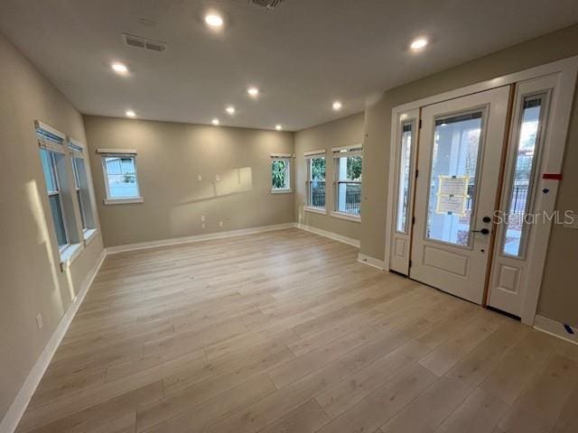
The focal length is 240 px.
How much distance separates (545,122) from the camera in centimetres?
222

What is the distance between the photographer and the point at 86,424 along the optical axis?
1.52 metres

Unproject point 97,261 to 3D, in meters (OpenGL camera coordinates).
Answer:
(-3.33, -0.78, -4.25)

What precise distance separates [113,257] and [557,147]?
6.52 m

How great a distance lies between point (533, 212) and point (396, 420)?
2.28 m

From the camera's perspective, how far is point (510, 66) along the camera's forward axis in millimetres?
2396

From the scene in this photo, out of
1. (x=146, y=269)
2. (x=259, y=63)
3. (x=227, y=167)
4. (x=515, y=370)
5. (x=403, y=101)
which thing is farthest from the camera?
(x=227, y=167)

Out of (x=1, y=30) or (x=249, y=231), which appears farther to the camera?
(x=249, y=231)

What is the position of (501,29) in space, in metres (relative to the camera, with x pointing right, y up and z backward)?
(1.83, 1.61, -2.09)

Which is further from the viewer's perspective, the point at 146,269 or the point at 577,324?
the point at 146,269

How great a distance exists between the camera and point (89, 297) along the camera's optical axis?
10.4 ft

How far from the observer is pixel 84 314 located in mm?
2768

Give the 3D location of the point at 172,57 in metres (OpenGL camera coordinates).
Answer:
(-1.20, 1.63, -2.49)

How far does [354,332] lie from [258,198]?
474 cm

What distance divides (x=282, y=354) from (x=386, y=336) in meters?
1.02

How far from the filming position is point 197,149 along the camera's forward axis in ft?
18.4

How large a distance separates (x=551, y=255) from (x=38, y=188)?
485cm

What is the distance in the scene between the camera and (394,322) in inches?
99.4

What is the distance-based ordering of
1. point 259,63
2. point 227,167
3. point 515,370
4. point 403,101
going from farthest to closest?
point 227,167, point 403,101, point 259,63, point 515,370

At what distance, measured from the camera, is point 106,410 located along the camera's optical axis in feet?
5.27

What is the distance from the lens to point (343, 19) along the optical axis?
1937mm

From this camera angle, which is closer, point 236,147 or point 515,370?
point 515,370

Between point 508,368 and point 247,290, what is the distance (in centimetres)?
268
